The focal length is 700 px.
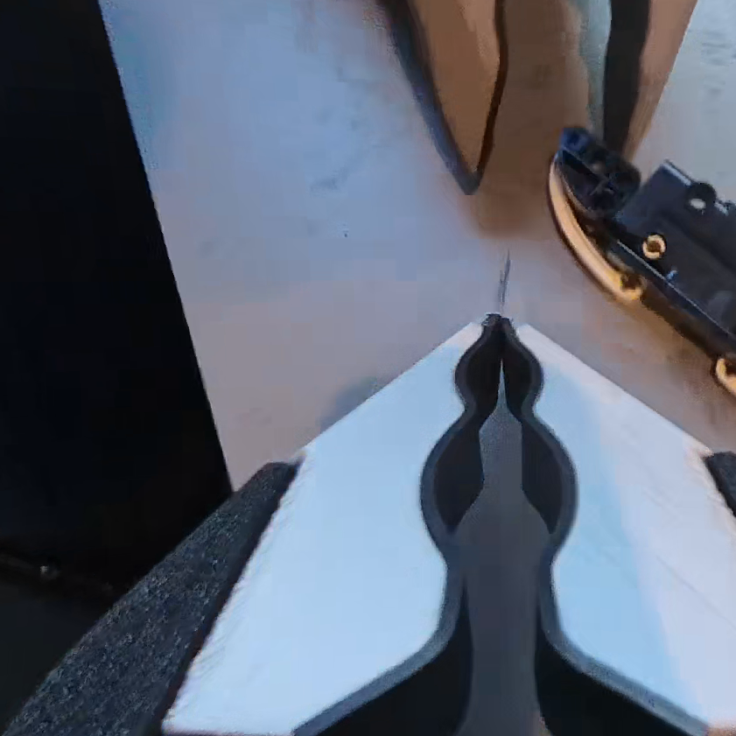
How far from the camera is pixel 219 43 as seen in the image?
214 mm

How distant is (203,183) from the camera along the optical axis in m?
0.199

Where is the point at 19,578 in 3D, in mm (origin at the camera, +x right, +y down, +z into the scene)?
(-113, 73, 266)

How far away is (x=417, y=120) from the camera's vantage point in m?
0.193

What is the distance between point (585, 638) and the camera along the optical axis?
68mm

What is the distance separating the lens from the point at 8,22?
0.331m

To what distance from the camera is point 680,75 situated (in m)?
0.182

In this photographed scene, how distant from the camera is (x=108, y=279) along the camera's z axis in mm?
304

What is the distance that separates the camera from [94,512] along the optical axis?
282mm

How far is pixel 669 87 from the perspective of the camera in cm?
18.1
